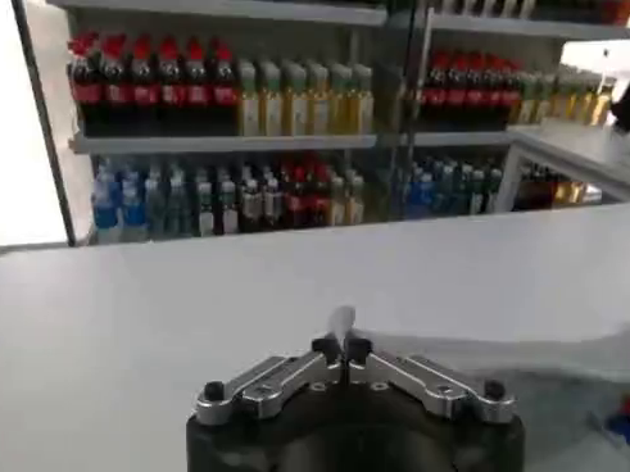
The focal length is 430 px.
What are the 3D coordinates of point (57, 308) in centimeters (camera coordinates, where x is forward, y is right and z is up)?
(40.9, -25.1, -7.0)

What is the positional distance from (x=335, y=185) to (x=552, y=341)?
41.39 inches

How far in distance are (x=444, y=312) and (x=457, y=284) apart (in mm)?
64

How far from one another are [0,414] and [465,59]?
61.14 inches

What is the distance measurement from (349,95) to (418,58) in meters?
0.234

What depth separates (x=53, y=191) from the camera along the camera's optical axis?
1774 mm

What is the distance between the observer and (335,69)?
1.298 meters

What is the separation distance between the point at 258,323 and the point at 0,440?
208 mm

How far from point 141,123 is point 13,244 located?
1085 mm

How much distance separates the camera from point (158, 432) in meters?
0.294

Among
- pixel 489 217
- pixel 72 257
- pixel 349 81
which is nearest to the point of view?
pixel 72 257

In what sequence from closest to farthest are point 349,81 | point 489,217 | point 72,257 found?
point 72,257 → point 489,217 → point 349,81

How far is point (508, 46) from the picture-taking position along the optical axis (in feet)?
5.730

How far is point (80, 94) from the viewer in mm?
1107

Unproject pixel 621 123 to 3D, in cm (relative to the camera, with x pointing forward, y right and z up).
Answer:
(139.4, 101.7, 37.2)

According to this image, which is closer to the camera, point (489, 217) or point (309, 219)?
point (489, 217)

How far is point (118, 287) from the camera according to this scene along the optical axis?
0.444 metres

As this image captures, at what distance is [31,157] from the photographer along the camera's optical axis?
66.73 inches

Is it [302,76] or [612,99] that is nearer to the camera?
[302,76]

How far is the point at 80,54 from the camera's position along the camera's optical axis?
1108 mm

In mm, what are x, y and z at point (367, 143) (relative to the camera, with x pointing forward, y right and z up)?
(1361, 169, 298)

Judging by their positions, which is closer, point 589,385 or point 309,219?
point 589,385

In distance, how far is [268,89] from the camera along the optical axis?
4.071 ft
